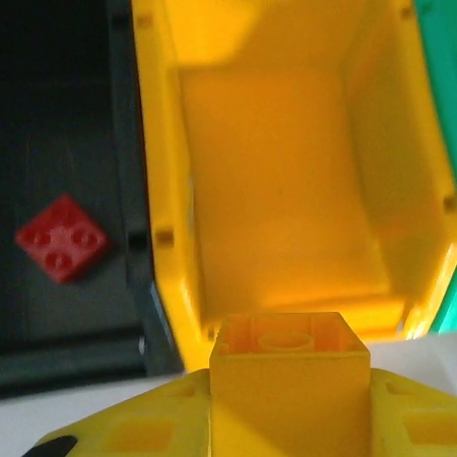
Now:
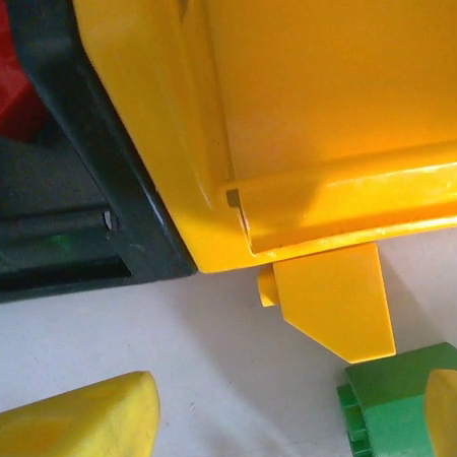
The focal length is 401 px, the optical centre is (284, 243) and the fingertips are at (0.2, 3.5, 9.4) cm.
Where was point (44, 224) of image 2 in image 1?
[103, 348]
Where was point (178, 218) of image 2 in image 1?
[180, 345]
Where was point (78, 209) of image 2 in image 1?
[119, 335]
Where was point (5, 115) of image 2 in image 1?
[69, 274]
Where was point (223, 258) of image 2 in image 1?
[200, 363]
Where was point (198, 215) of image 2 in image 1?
[191, 344]
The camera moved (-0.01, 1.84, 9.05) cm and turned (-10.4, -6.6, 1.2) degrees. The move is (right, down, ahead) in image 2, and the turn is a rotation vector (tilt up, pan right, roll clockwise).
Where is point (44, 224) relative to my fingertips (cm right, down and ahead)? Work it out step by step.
Same point in image 1: (103, 348)
Lens distortion: small
Corrected for the turn = (103, 348) rotated by (10.4, 6.6, -1.2) degrees = (162, 273)
Parallax in x = 162 − 44 = 118 px
Pixels from centre = 162 − 284 = -122 px
Depth = (focal length × move right − pixels from centre × move ahead) ÷ parallax = (401 × (-0.01) − (-122) × 9.05) ÷ 118 = (-4.01 − (-1104.1)) ÷ 118 = 1100.09 ÷ 118 = 9.3 cm
Right of the camera = (x − centre x) × depth ÷ focal length = (44 − 284) × 9.3 ÷ 401 = -5.6 cm
Down from the camera = (y − centre y) × depth ÷ focal length = (224 − 243) × 9.3 ÷ 401 = -0.4 cm
From the fingertips = (right, down, depth) − fingertips = (-5.6, -0.4, 9.3) − (0.2, 3.5, 9.4) = (-5.8, -3.9, -0.1) cm
Between the fingers? no
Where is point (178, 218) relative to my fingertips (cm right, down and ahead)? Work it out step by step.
Same point in image 1: (180, 345)
Lens distortion: small
Corrected for the turn = (180, 345) rotated by (10.4, 6.6, -1.2) degrees = (232, 270)
Parallax in x = 232 − 178 = 54 px
Pixels from centre = 232 − 284 = -52 px
Depth = (focal length × move right − pixels from centre × move ahead) ÷ parallax = (401 × (-0.01) − (-52) × 9.05) ÷ 54 = (-4.01 − (-470.6)) ÷ 54 = 466.59 ÷ 54 = 8.6 cm
Right of the camera = (x − centre x) × depth ÷ focal length = (178 − 284) × 8.6 ÷ 401 = -2.3 cm
Down from the camera = (y − centre y) × depth ÷ focal length = (218 − 243) × 8.6 ÷ 401 = -0.5 cm
From the fingertips = (right, down, depth) − fingertips = (-2.3, -0.5, 8.6) − (0.2, 3.5, 9.4) = (-2.5, -4.0, -0.8) cm
Between the fingers? no
